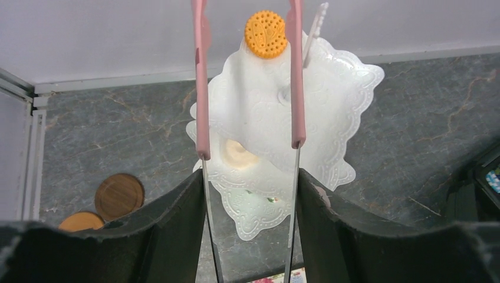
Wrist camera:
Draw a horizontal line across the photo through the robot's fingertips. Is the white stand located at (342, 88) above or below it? above
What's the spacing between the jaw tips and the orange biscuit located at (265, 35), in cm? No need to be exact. 17 centimetres
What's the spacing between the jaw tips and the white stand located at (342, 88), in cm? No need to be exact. 16 centimetres
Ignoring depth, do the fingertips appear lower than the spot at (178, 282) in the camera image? no
